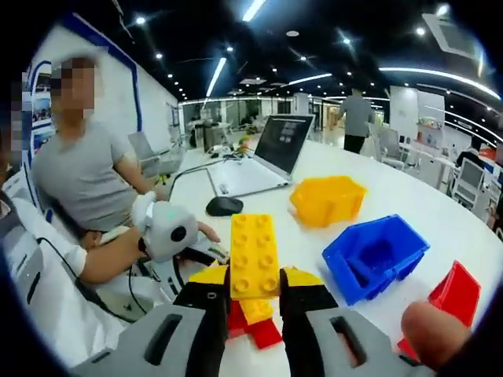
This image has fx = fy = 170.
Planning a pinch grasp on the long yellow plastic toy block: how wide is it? about 32 millimetres
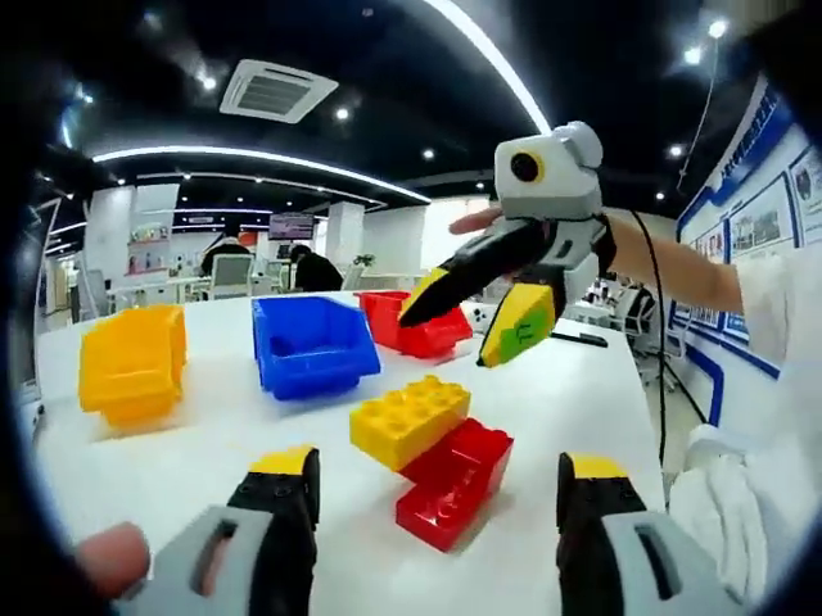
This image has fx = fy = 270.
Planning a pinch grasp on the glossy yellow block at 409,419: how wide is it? about 35 millimetres
